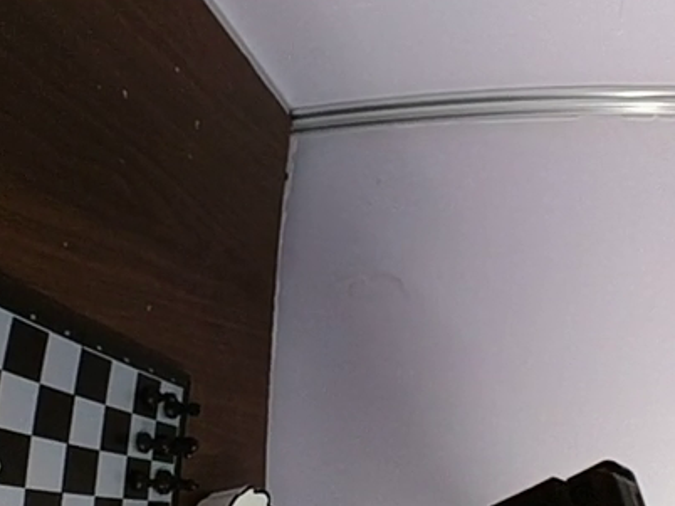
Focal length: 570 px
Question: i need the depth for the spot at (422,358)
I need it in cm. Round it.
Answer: Looks like 67 cm.

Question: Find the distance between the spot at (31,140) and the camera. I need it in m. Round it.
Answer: Maybe 0.33 m.

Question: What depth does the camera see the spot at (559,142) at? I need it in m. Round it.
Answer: 0.71 m or so.

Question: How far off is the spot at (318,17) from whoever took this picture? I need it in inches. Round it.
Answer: Its depth is about 24 in.

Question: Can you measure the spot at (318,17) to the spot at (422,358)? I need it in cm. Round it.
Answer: 42 cm

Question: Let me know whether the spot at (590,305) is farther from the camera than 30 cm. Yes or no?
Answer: Yes.

